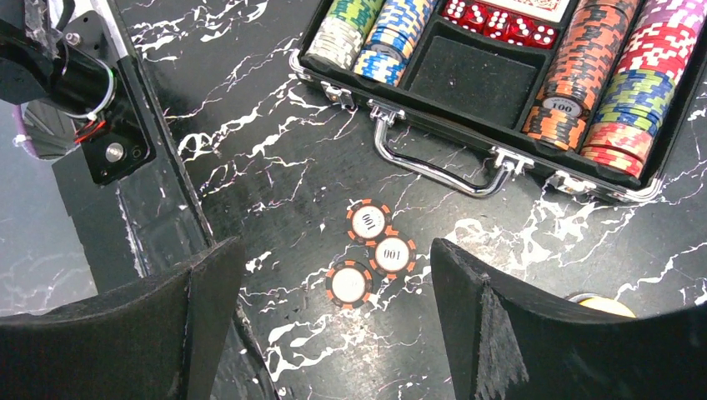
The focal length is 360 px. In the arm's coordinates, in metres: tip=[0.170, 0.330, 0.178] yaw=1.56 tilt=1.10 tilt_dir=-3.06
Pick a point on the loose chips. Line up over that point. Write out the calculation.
Loose chips: pixel (390, 254)
Spot straight below the gripper: (379, 264)
Offset right in the image ≈ 0.010 m
Offset up in the image ≈ 0.008 m
Image right, in the arm's axes = (cos(yaw), sin(yaw)) = (cos(1.56), sin(1.56)) = (0.011, 1.000)
Image up, in the arm's axes = (-sin(yaw), cos(yaw)) = (-1.000, 0.011)
Move = offset right × image right + offset up × image up = 0.010 × (0.011, 1.000) + 0.008 × (-1.000, 0.011) = (-0.008, 0.010) m
New position = tip + move = (0.170, 0.330) + (-0.008, 0.010) = (0.162, 0.340) m
Distance to move = √((-0.008)² + 0.010²) = 0.013 m
Lined up already (within 0.02 m)? 0.013 < 0.02, so yes
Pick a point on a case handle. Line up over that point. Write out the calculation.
Case handle: pixel (442, 170)
Spot straight below the gripper: (379, 264)
Offset right in the image ≈ 0.055 m
Offset up in the image ≈ 0.075 m
Image right, in the arm's axes = (cos(yaw), sin(yaw)) = (cos(1.56), sin(1.56)) = (0.011, 1.000)
Image up, in the arm's axes = (-sin(yaw), cos(yaw)) = (-1.000, 0.011)
Move = offset right × image right + offset up × image up = 0.055 × (0.011, 1.000) + 0.075 × (-1.000, 0.011) = (-0.074, 0.056) m
New position = tip + move = (0.170, 0.330) + (-0.074, 0.056) = (0.096, 0.386) m
Distance to move = √((-0.074)² + 0.056²) = 0.093 m
Lined up already (within 0.02 m)? 0.093 ≥ 0.02, so no
